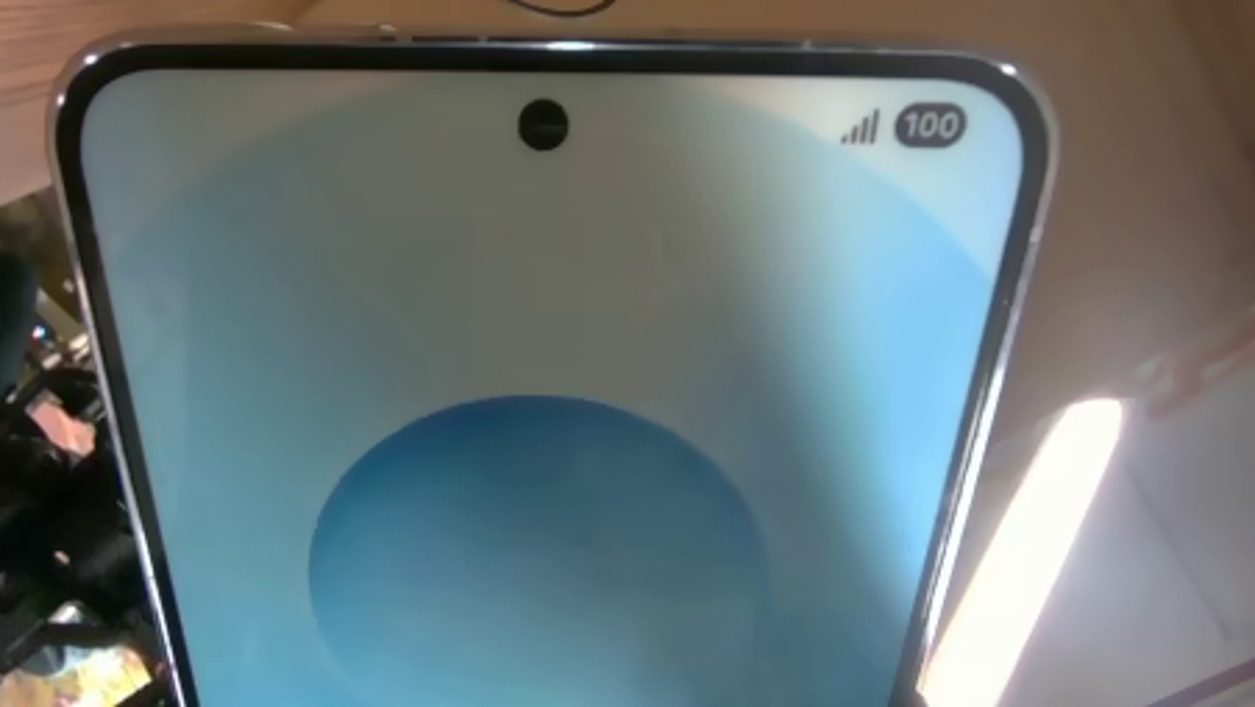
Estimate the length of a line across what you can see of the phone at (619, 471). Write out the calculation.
True size ≈ 7.1 cm
Opposite edges: (126, 471), (972, 471)
Apparent size = 972 − 126 = 846 px
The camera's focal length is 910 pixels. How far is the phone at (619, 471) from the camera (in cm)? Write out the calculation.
Distance = focal length × true size ÷ apparent size = 910 × 7.1 ÷ 846 = 7.6 cm
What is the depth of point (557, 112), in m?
0.06
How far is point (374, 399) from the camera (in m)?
0.07
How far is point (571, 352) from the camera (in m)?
0.07
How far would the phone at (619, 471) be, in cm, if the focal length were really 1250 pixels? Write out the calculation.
Distance = focal length × true size ÷ apparent size = 1250 × 7.1 ÷ 846 = 10.5 cm
